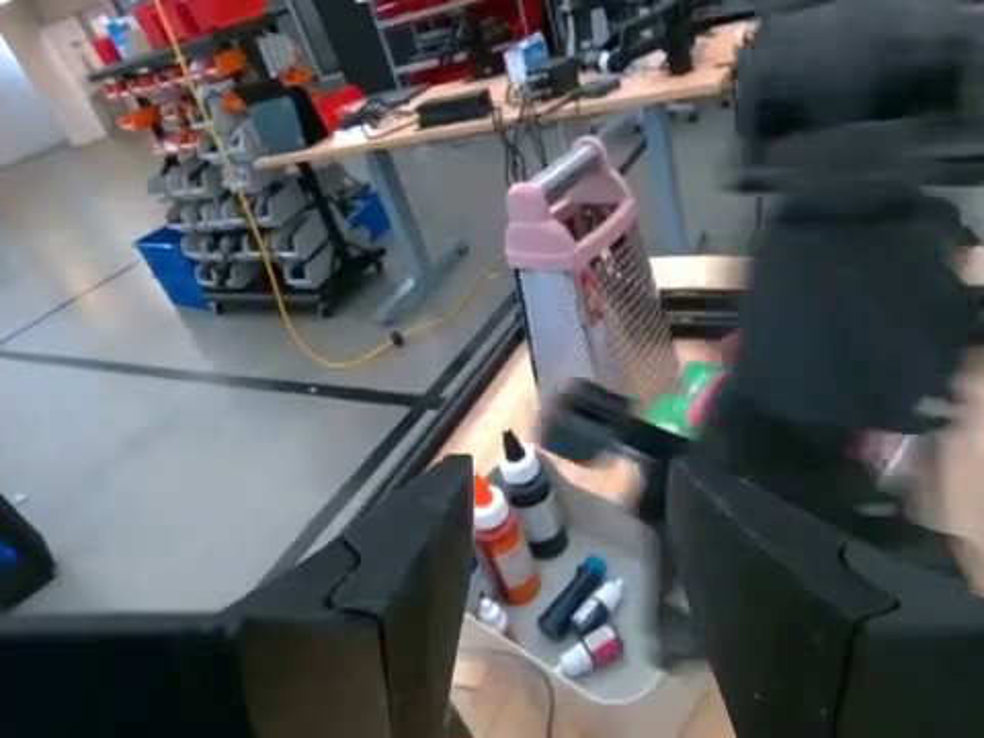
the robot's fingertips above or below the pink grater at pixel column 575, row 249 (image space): Below.
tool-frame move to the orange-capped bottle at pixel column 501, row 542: 2.0 cm left, 21.0 cm down, 29.5 cm forward.
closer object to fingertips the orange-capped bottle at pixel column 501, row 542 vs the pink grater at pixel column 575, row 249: The orange-capped bottle.
